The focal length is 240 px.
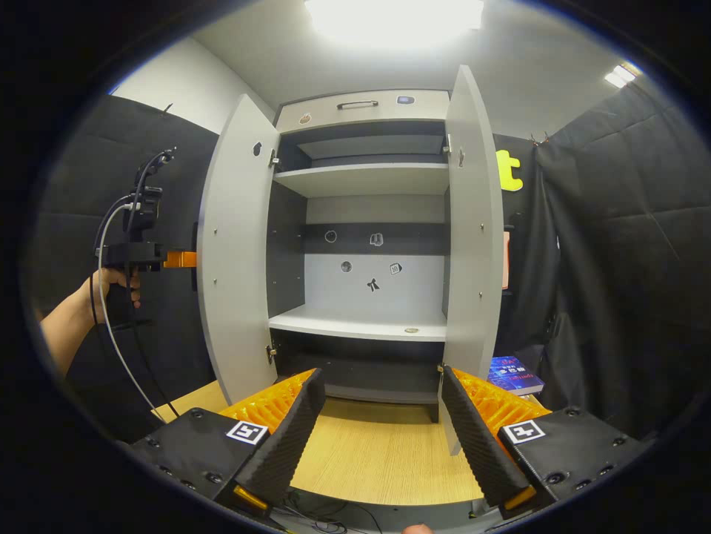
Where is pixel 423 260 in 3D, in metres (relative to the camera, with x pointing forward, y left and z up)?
(0.664, -0.195, 0.021)

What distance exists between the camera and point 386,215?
2.230ft

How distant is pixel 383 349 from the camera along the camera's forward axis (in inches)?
27.01

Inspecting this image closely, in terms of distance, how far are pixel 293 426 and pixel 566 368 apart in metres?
1.014

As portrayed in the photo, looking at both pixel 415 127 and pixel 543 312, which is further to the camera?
pixel 543 312

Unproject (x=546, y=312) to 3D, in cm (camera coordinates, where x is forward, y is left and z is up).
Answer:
(69.8, -75.3, -20.5)

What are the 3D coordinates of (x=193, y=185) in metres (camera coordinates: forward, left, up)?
(0.847, 0.764, 0.426)

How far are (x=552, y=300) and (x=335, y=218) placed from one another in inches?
35.17

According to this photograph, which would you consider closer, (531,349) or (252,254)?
(252,254)

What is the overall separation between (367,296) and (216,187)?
530 millimetres

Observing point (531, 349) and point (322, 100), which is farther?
point (531, 349)

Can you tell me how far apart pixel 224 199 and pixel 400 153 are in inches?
20.12

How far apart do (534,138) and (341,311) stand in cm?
118.1

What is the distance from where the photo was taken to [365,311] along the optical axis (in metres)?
0.678

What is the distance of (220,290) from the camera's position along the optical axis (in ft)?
1.206

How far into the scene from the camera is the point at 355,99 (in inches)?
16.98

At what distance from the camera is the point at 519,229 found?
0.758m

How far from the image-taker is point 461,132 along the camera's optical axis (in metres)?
0.297

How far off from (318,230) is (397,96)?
1.628 feet

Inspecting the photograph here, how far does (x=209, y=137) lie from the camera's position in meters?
0.849

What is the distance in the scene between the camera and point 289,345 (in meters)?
0.635
